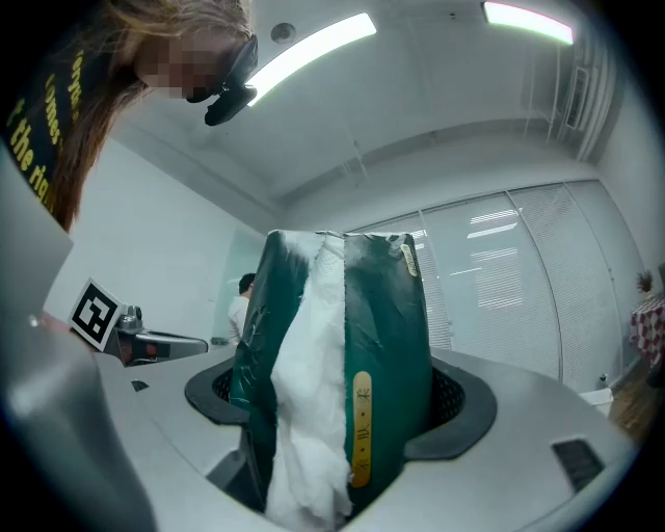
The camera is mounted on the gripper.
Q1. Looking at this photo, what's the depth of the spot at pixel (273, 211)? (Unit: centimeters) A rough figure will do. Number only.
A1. 254

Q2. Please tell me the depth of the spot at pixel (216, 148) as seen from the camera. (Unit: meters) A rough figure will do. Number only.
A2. 1.61

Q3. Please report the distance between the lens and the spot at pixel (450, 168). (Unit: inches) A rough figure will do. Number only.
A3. 61

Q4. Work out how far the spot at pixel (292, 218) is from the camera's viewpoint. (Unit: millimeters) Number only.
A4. 2610

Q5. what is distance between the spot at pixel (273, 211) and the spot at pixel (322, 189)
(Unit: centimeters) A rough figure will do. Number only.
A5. 92

